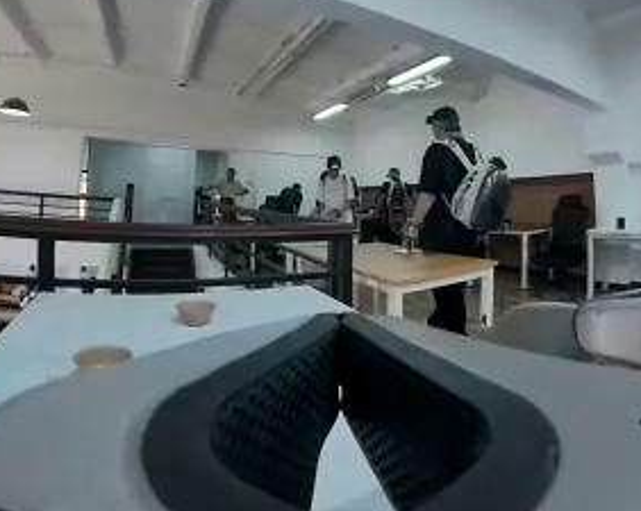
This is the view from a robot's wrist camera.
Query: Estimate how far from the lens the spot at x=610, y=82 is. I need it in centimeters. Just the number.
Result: 288.2
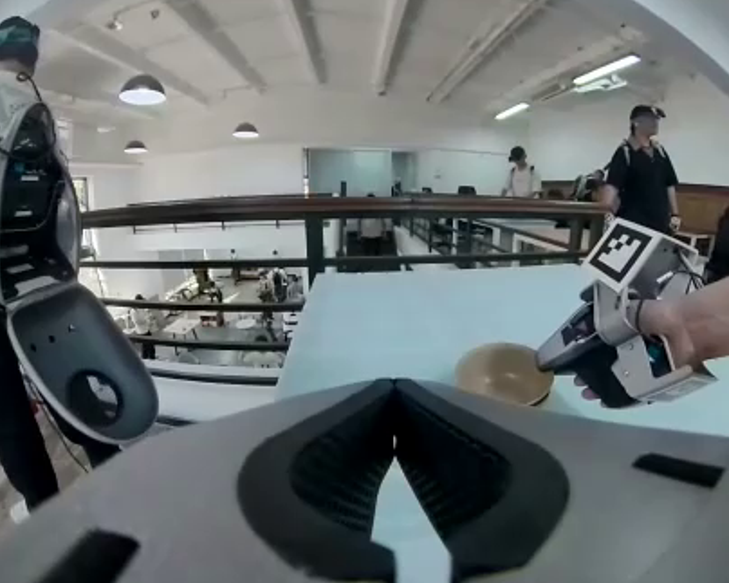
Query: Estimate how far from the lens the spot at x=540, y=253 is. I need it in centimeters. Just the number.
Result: 103.0
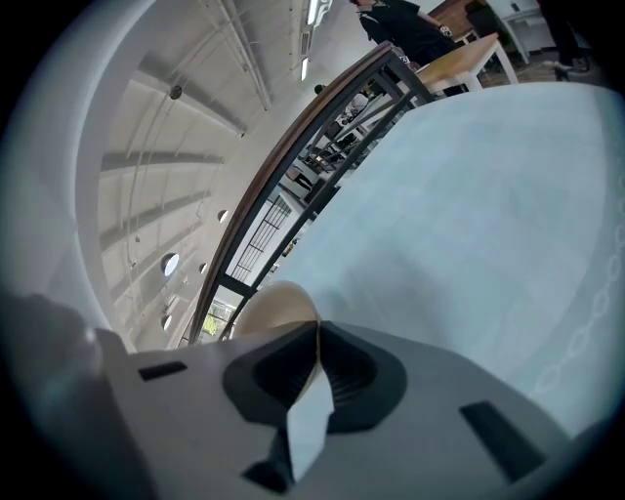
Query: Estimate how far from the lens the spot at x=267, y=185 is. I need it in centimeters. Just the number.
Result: 47.5
